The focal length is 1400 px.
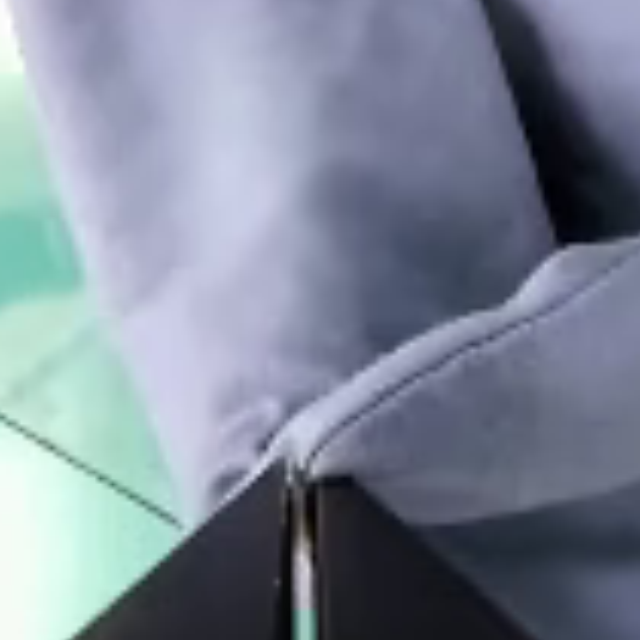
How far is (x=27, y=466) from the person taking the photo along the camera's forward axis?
1.469 feet

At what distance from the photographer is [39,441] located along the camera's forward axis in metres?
0.445

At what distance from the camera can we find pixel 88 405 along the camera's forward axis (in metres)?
0.423

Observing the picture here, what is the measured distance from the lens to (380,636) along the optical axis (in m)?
0.123

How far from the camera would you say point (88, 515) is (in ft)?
1.419

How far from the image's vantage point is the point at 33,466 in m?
0.446

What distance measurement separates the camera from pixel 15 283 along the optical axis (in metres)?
0.434

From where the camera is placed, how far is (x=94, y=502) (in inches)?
16.90
